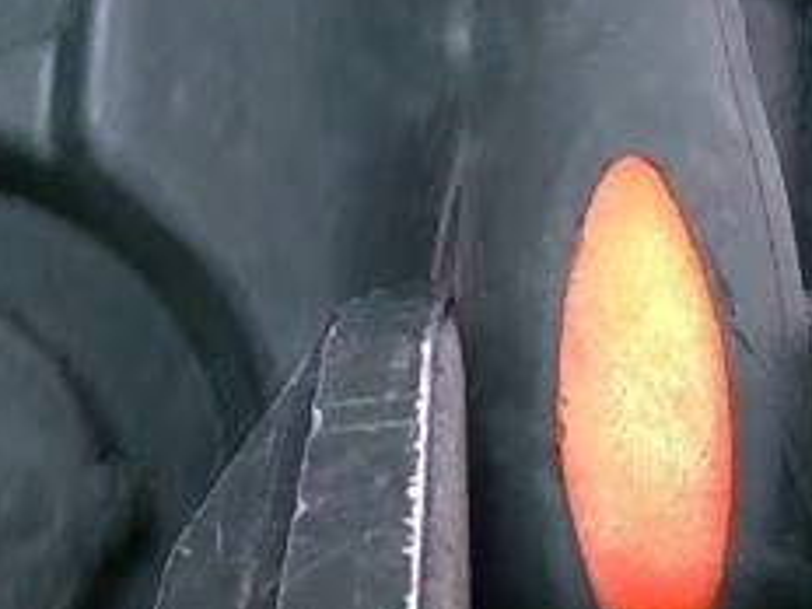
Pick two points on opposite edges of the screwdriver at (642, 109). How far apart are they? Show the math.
True span ≈ 1.9 cm
Endpoints: (465, 121), (758, 102)
Span in the image = √((758 - 465)² + (121 - 102)²) = 294 px
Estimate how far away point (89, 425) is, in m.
0.099
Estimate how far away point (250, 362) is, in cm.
10.2
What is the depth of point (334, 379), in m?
0.079
